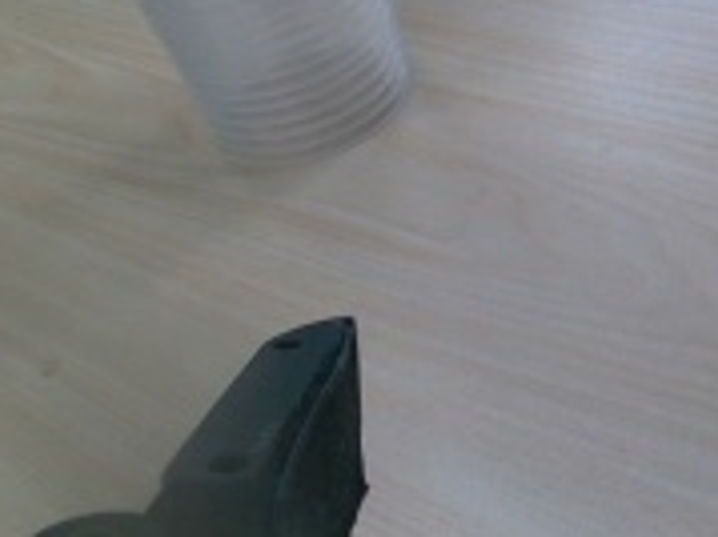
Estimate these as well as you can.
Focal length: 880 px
camera-nearest of the spot at pixel (258, 10) and the spot at pixel (78, 222):
spot at pixel (258, 10)
closer to viewer the spot at pixel (403, 254) vs the spot at pixel (639, 446):
spot at pixel (639, 446)
camera-to-spot at pixel (202, 150) distance (m):
0.30
depth to the spot at pixel (707, 150) (m):
0.23
